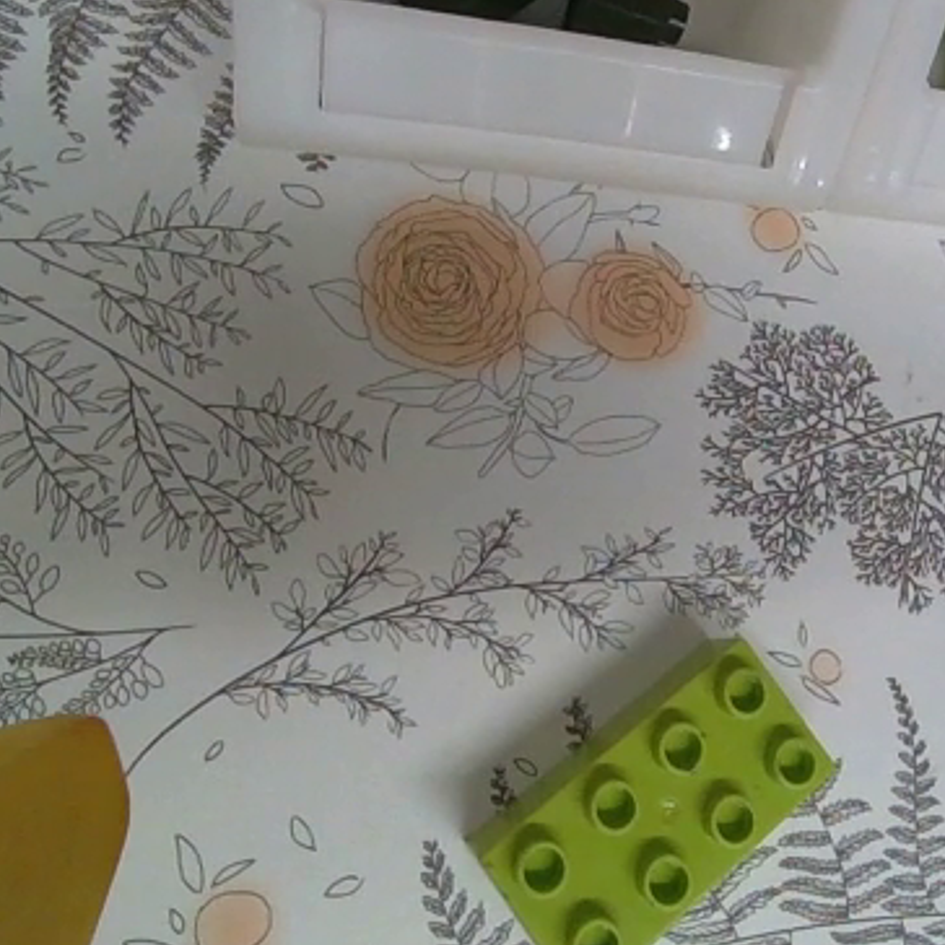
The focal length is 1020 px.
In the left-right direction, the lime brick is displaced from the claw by 7 millimeters right.
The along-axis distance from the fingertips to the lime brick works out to 62 millimeters.
